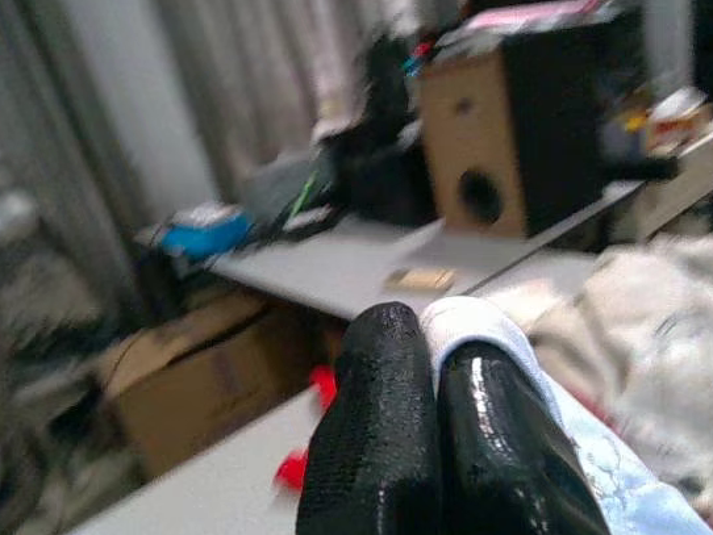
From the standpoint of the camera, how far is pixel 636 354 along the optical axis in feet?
1.37

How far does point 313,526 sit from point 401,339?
1.17 inches

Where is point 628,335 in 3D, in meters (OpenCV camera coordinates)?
(0.226, 0.057, 0.433)

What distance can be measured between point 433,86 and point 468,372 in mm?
950

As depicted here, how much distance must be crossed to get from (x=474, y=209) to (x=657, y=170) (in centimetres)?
38.6

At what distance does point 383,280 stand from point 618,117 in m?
0.65

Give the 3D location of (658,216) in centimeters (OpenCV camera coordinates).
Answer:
(65.4, -11.1, 113.3)

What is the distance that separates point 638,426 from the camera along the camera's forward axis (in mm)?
386

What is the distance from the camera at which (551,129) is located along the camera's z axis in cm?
90.5

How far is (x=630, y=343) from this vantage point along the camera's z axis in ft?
1.40

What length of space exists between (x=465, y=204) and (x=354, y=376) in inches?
37.85

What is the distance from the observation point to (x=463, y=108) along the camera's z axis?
91.5 centimetres

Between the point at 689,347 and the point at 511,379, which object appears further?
the point at 689,347

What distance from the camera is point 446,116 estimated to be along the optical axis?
37.50 inches

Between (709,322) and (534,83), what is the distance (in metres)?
0.57

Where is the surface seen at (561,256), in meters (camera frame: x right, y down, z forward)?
(0.327, -0.016, 0.842)

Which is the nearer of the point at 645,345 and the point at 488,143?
the point at 645,345

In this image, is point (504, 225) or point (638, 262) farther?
point (504, 225)

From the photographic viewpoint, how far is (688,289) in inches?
17.48

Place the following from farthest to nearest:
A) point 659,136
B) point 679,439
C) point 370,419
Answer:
point 659,136, point 679,439, point 370,419

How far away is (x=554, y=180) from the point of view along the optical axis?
93.2cm

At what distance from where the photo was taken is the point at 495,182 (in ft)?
3.02

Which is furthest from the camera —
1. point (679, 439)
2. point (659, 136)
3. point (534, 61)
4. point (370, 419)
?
point (659, 136)
